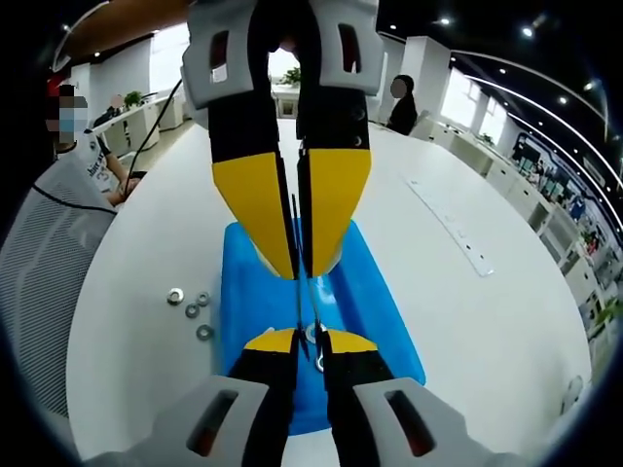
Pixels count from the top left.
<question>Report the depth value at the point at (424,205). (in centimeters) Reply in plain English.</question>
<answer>The depth of the point at (424,205) is 35.3 centimeters.</answer>
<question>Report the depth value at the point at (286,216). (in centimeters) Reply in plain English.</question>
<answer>The depth of the point at (286,216) is 6.9 centimeters.</answer>
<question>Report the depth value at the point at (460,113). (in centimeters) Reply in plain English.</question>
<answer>The depth of the point at (460,113) is 318.6 centimeters.</answer>
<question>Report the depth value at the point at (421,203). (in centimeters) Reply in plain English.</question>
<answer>The depth of the point at (421,203) is 35.6 centimeters.</answer>
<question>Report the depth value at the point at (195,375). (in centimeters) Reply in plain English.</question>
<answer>The depth of the point at (195,375) is 11.9 centimeters.</answer>
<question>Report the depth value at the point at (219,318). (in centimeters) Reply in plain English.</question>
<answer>The depth of the point at (219,318) is 16.2 centimeters.</answer>
